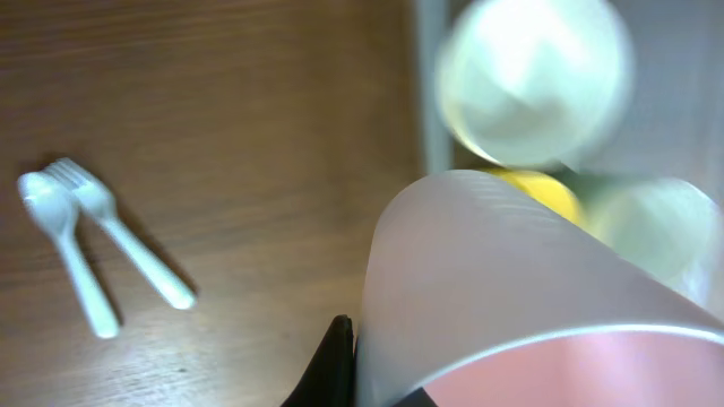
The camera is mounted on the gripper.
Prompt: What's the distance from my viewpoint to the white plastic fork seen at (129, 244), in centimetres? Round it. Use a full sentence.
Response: From the viewpoint of this photo, the white plastic fork seen at (129, 244) is 32 centimetres away.

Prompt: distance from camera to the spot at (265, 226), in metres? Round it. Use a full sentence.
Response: Seen from the camera, the spot at (265, 226) lies at a depth of 0.33 metres.

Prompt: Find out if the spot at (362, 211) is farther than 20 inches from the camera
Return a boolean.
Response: false

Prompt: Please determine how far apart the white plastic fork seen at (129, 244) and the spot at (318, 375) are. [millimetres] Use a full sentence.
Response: The actual distance between the white plastic fork seen at (129, 244) and the spot at (318, 375) is close to 320 millimetres.

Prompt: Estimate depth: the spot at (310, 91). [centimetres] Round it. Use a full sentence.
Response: Looking through the camera, the spot at (310, 91) is about 30 centimetres away.

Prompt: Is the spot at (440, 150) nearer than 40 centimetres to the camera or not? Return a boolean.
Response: true

